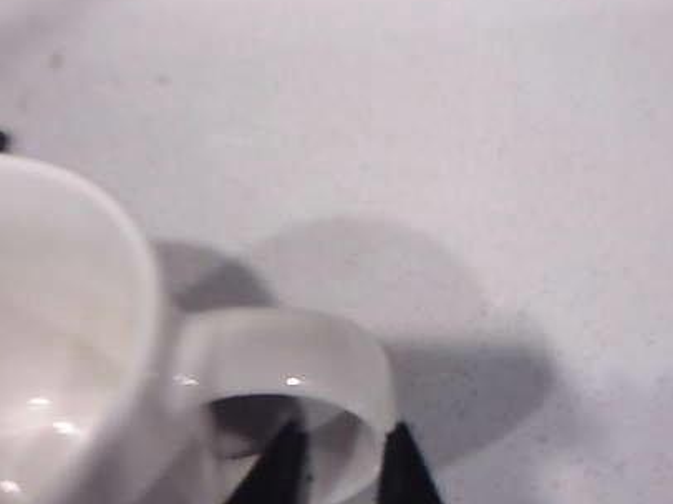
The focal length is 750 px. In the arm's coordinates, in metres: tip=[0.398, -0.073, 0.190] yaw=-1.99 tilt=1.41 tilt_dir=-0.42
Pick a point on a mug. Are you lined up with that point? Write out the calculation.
Mug: at (14, 345)
Going straight down, the gripper lands: below the image
Error right in the image: about -0.088 m
Error up in the image: about 0.056 m
Image right, in the arm's axes = (cos(yaw), sin(yaw)) = (cos(-1.99), sin(-1.99)) = (-0.407, -0.913)
Image up, in the arm's axes = (-sin(yaw), cos(yaw)) = (0.913, -0.407)
Move = error right * image right + error up * image up = -0.088 * (-0.407, -0.913) + 0.056 * (0.913, -0.407) = (0.087, 0.058) m
Target = tip + move = (0.398, -0.073) + (0.087, 0.058) = (0.485, -0.015) m
Distance to move = sqrt(0.087^2 + 0.058^2) = 0.105 m
Lined up (within 0.02 m)? 0.105 >= 0.02, so no
